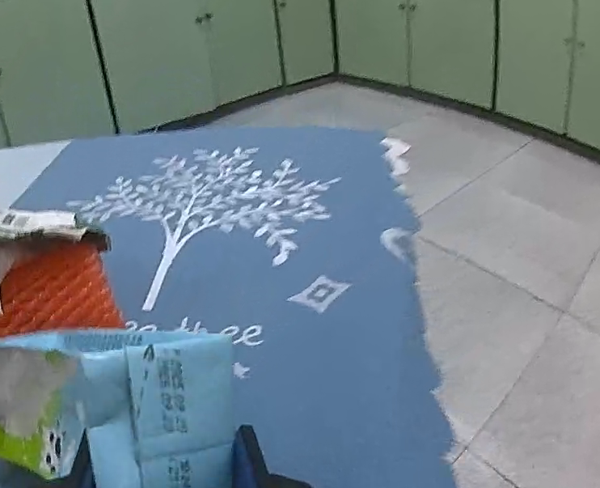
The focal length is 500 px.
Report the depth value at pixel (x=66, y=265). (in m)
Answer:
0.21 meters.
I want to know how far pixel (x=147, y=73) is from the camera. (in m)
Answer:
1.85 meters.
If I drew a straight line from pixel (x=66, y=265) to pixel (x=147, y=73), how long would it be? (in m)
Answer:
1.84 meters.
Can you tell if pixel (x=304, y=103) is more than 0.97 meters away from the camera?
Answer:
Yes.
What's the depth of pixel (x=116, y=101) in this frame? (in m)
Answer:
1.79 meters.
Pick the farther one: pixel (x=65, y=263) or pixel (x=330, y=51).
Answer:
Pixel (x=330, y=51).
